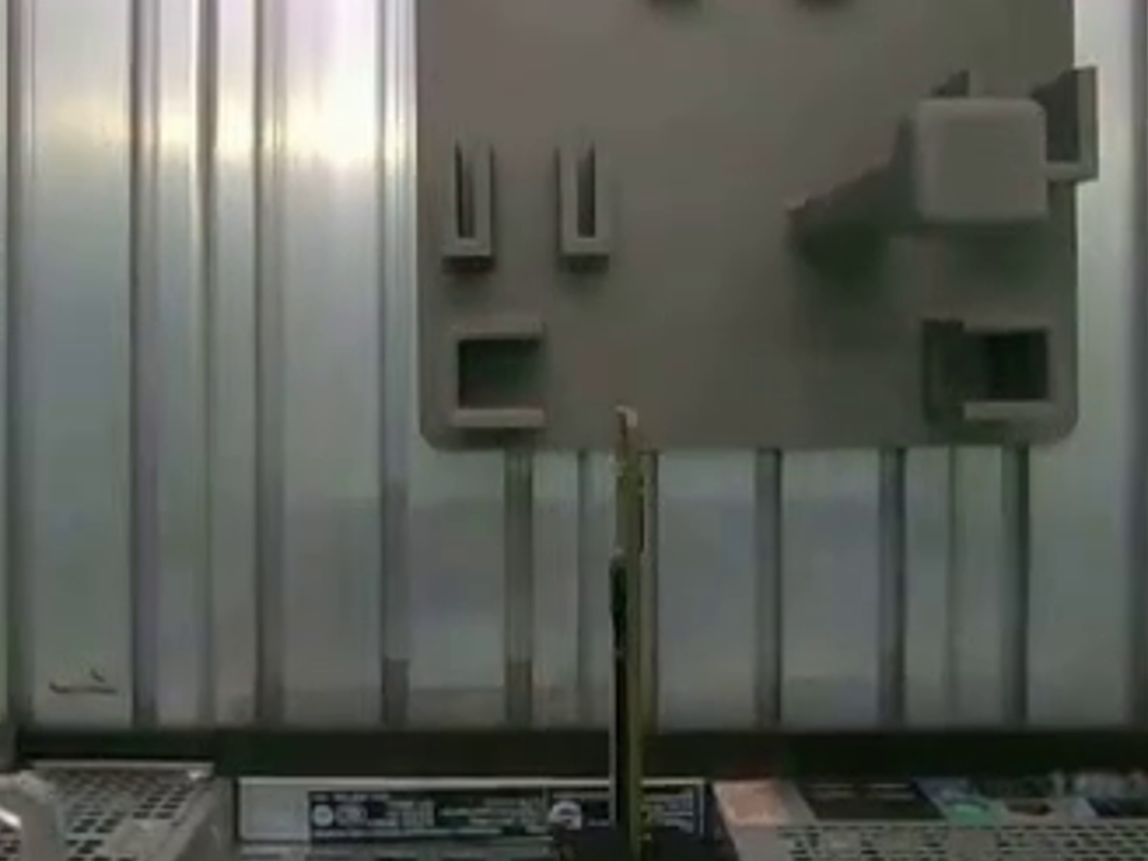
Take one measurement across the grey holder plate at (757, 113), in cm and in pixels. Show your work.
True size ≈ 20.2 cm
Edge pixels: (418, 99), (1093, 99)
Size in the image = 1093 − 418 = 675 px
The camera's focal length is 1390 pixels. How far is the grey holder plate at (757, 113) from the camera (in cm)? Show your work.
Distance from the camera = focal length × true size / size in the image = 1390 × 20.2 / 675 = 41.6 cm
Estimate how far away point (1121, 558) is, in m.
0.44
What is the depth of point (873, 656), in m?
0.44
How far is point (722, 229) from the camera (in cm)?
43.6
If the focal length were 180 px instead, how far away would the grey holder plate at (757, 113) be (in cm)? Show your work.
Distance from the camera = focal length × true size / size in the image = 180 × 20.2 / 675 = 5.4 cm
